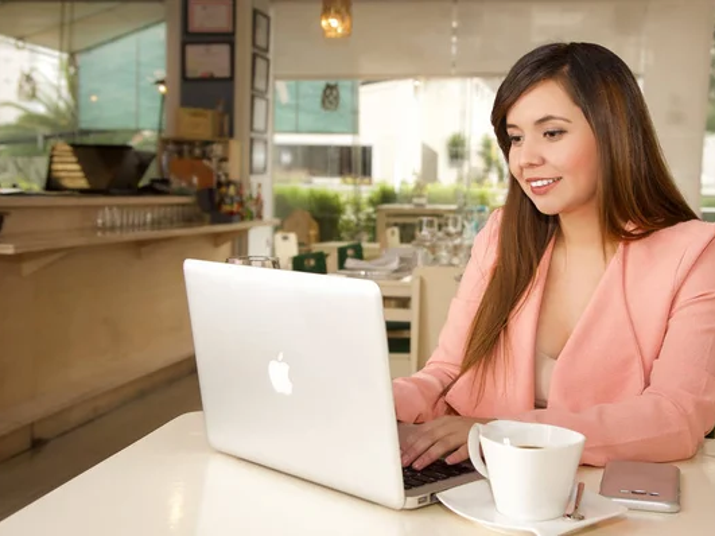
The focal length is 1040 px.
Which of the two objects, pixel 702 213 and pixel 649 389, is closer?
pixel 649 389

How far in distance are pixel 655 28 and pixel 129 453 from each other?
8991 millimetres

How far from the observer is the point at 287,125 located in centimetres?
1057

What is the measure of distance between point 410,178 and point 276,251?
3.21 m

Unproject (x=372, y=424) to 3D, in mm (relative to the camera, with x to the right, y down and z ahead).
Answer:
(17, 176, 1161)

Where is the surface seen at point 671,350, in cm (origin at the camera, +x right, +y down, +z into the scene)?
(47, 12, 155)

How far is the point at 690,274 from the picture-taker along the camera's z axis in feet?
5.25

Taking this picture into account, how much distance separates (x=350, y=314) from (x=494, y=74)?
922cm

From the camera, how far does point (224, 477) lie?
4.37ft

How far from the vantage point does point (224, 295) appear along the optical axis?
1.30 metres

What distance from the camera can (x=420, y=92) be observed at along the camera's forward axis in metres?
10.2

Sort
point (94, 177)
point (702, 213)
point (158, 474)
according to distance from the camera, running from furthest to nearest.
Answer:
point (702, 213) > point (94, 177) > point (158, 474)

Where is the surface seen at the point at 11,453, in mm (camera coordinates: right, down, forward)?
(-1536, 822, 4611)

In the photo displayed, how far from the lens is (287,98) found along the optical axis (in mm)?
10473

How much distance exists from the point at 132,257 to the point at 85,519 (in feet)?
16.4

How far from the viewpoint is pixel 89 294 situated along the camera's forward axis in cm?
547

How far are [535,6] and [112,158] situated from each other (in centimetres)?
520

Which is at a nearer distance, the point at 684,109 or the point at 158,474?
the point at 158,474

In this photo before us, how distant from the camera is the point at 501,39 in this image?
991cm

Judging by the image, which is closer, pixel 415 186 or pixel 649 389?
pixel 649 389

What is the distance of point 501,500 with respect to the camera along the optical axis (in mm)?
1121

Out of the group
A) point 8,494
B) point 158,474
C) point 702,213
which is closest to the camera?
point 158,474

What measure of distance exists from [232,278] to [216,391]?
0.19m
